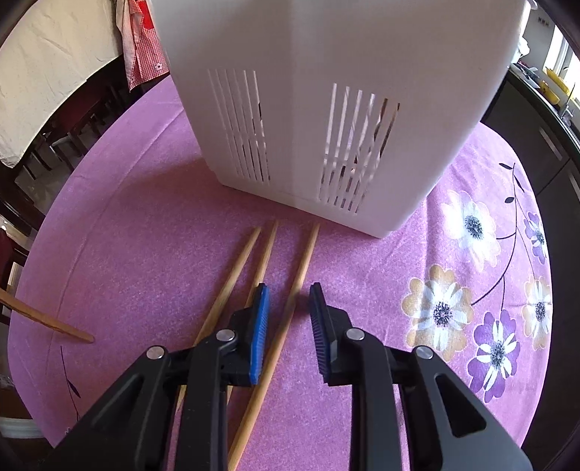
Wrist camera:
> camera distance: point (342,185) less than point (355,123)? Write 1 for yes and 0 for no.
0
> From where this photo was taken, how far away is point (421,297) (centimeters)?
13 cm
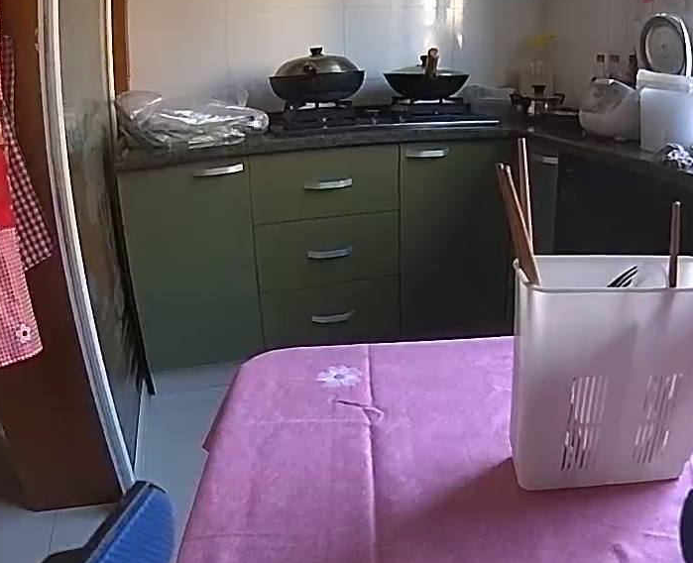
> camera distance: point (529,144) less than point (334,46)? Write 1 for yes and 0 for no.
1
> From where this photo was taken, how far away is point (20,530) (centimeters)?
133 cm
